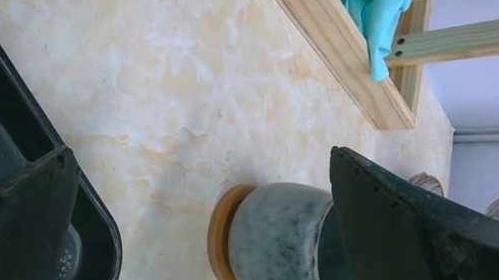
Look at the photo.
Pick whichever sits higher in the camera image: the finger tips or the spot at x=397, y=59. the spot at x=397, y=59
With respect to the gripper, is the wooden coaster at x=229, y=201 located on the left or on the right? right
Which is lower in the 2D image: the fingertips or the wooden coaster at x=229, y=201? the wooden coaster at x=229, y=201
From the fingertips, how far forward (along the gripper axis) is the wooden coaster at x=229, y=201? 9.1 cm
